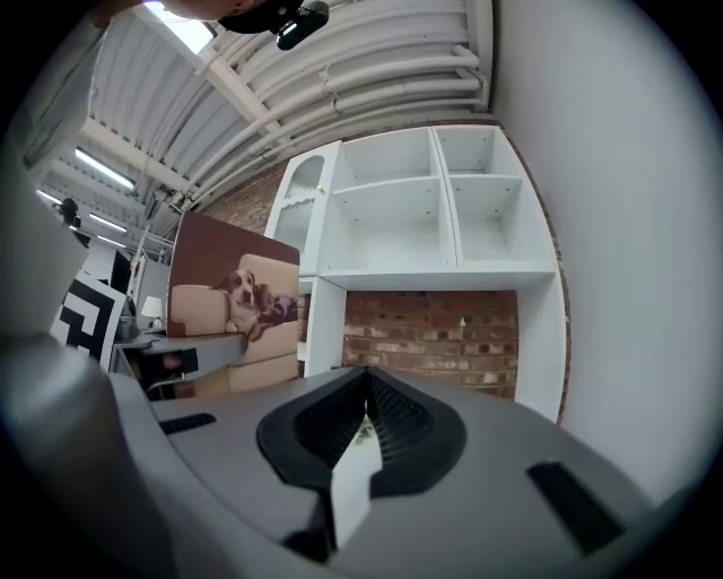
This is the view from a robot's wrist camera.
depth separation point 497,285 to point 273,190: 791 mm.
sensor-to-point 233,235 distance: 150 mm.
line length point 273,190 to point 227,377: 1621 mm.
depth of point 238,362: 146 mm.
point 367,334 camera range: 726 mm.
direct distance point 367,334–point 238,362: 611 mm.
point 403,141 z-depth: 611 mm.
